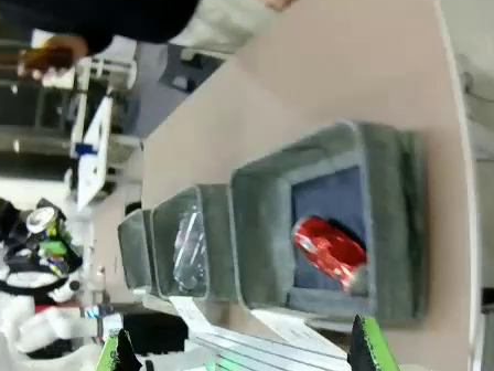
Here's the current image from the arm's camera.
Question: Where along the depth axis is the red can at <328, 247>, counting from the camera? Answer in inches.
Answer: 19.8 in

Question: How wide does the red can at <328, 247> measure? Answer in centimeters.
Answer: 6.2 cm

